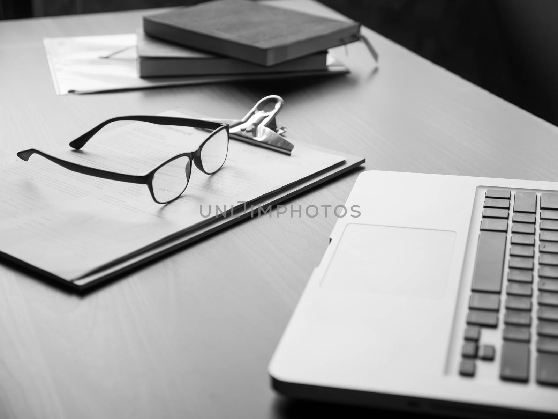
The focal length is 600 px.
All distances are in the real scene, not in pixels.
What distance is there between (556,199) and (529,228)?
7 centimetres

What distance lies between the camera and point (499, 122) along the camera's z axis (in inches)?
33.5

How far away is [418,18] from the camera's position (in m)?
2.69

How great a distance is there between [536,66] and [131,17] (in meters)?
1.09

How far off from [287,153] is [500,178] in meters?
0.24

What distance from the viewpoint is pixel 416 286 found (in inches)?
17.1

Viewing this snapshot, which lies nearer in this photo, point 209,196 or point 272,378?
point 272,378

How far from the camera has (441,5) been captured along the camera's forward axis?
2672 millimetres

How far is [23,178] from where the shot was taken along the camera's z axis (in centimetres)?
62

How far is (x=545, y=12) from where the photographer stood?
1536 mm

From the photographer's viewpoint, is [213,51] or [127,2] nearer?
[213,51]

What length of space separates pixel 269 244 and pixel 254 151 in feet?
0.64

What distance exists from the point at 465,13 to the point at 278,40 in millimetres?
1984

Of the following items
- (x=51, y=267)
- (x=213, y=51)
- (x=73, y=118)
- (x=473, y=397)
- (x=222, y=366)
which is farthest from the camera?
(x=213, y=51)

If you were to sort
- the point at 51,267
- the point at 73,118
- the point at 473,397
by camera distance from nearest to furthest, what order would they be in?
the point at 473,397 < the point at 51,267 < the point at 73,118

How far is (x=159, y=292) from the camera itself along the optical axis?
0.47 m

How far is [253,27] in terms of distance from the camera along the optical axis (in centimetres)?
106

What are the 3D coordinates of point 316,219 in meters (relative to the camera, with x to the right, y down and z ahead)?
(0.04, 0.01, 0.58)

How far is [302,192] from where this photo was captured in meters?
0.63

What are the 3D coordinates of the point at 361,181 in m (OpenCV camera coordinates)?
(0.09, -0.03, 0.62)

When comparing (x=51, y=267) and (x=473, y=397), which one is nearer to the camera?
(x=473, y=397)

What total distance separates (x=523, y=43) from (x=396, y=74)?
859 mm

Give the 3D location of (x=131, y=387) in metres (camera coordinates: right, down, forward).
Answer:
(-0.09, 0.11, 0.37)
